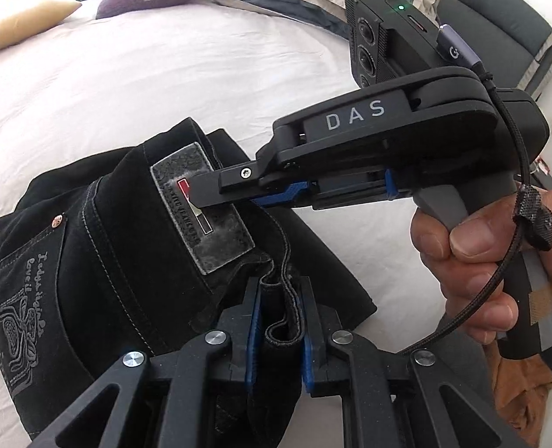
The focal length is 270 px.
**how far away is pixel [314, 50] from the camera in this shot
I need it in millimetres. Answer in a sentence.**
Looking through the camera, pixel [314, 50] is about 623 millimetres away.

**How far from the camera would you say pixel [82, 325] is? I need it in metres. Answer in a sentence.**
In this image, the depth of pixel [82, 325] is roughly 0.133 metres.

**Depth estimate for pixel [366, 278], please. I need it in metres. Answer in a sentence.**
Measured from the camera, pixel [366, 278] is 0.268 metres away.

